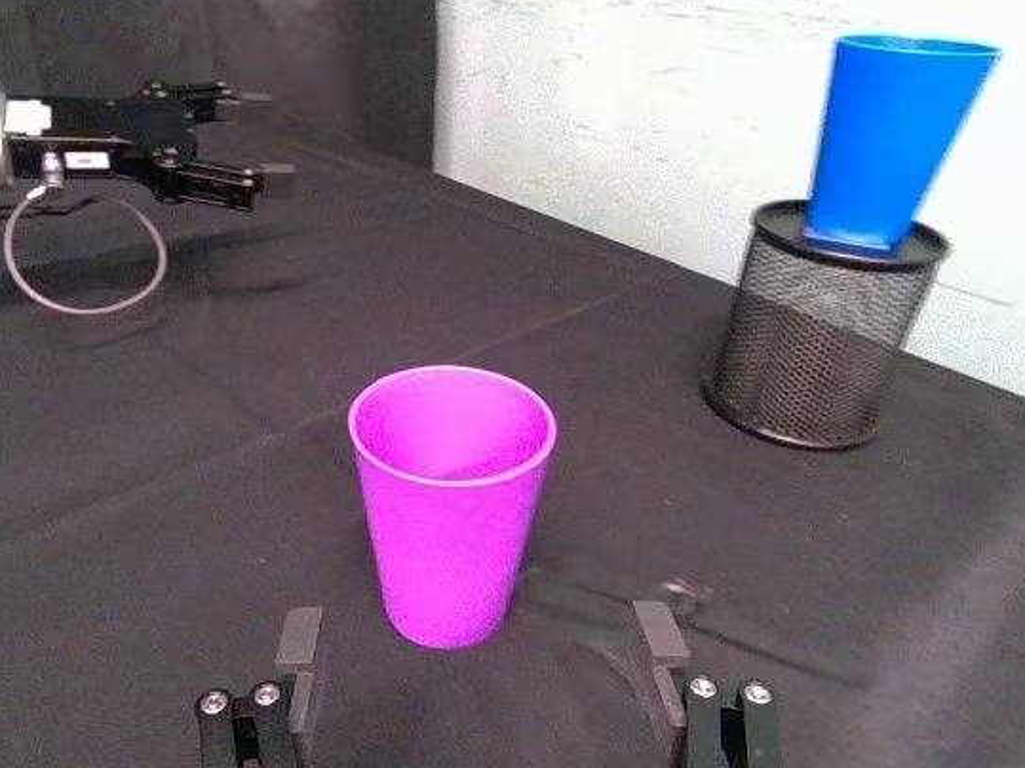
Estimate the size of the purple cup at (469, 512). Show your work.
True span ≈ 9.4 cm
Endpoints: (440, 365), (493, 632)
Span in the image = √((493 - 440)² + (632 - 365)²) = 272 px
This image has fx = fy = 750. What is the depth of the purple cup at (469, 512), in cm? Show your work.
Depth = focal length × true span / span in the image = 750 × 9.4 / 272 = 25.9 cm
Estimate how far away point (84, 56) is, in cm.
77.1
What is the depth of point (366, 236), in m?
0.59
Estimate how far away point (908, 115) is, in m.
0.30
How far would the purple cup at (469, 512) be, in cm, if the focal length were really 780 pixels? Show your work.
Depth = focal length × true span / span in the image = 780 × 9.4 / 272 = 27.0 cm
